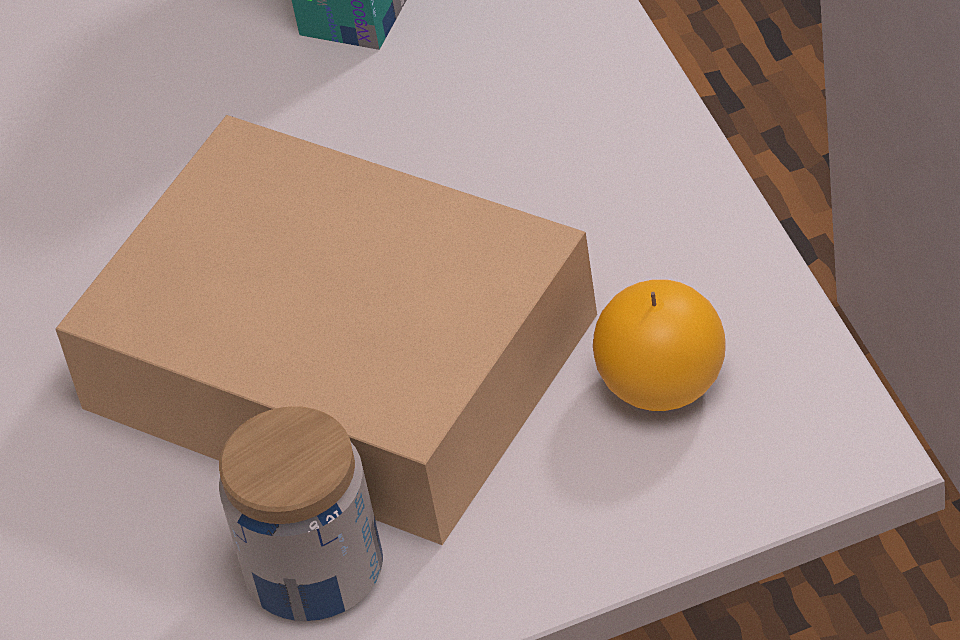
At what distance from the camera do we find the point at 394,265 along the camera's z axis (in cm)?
191.0

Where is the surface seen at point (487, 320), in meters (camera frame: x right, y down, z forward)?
(0.004, 0.000, 1.872)

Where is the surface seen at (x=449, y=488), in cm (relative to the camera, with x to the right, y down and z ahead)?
(-1.8, 9.8, 184.7)

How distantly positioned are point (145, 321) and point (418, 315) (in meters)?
0.166

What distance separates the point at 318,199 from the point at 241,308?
0.095 metres

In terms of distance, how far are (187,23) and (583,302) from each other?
1.346 ft

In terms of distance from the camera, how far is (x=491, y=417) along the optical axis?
6.135ft

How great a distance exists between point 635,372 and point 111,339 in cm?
31.3

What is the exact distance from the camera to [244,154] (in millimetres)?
1988

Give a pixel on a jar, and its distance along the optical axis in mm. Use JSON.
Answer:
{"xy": [299, 513], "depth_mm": 1764}

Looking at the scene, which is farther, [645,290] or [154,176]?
[154,176]

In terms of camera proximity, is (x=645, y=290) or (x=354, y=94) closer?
(x=645, y=290)

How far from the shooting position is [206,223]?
76.85 inches

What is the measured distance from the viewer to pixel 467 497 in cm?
187.5

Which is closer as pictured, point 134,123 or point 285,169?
point 285,169

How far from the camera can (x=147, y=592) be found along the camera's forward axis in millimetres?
1868

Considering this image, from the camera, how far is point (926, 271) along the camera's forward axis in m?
2.844

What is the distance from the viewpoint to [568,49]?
2126 mm
